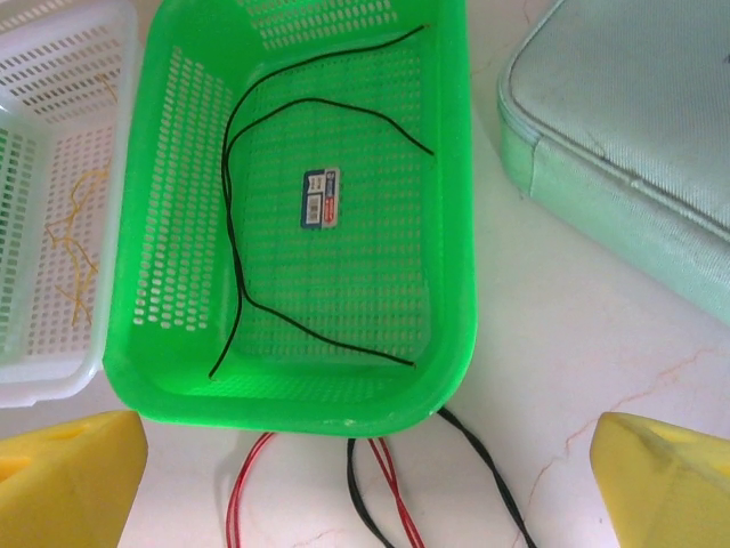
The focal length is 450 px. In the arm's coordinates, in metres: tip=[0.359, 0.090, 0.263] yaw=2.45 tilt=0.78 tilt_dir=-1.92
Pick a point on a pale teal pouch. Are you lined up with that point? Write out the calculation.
Pale teal pouch: at (639, 150)
Going straight down, the gripper lands at: (473, 405)
Error right in the picture ≈ 0.104 m
Error up in the picture ≈ 0.137 m
Picture right, in the arm's axes = (cos(yaw), sin(yaw)) = (cos(2.45), sin(2.45)) = (-0.770, 0.638)
Picture up, in the arm's axes = (-sin(yaw), cos(yaw)) = (-0.638, -0.770)
Move = error right · picture right + error up · picture up = 0.104 · (-0.770, 0.638) + 0.137 · (-0.638, -0.770) = (-0.167, -0.039) m
Goal = tip + move = (0.359, 0.090) + (-0.167, -0.039) = (0.192, 0.051) m
Length of the move = √((-0.167)² + (-0.039)²) = 0.171 m
Lined up (within 0.02 m)? 0.171 ≥ 0.02, so no
